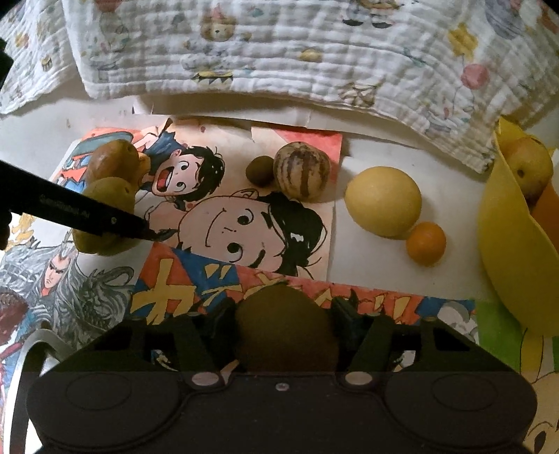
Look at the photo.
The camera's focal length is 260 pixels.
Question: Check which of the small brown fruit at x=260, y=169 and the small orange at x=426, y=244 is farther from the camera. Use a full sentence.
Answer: When the small brown fruit at x=260, y=169 and the small orange at x=426, y=244 are compared by camera distance, the farther is the small brown fruit.

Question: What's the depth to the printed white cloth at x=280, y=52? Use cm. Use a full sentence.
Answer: The camera is separated from the printed white cloth at x=280, y=52 by 16.9 cm.

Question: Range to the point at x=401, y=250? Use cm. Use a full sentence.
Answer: The point at x=401, y=250 appears at a camera distance of 20.2 cm.

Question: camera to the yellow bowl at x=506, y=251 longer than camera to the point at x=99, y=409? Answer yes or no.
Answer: Yes.

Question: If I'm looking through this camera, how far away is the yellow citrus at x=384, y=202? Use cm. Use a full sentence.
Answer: From where the picture was taken, the yellow citrus at x=384, y=202 is about 18.1 cm away.

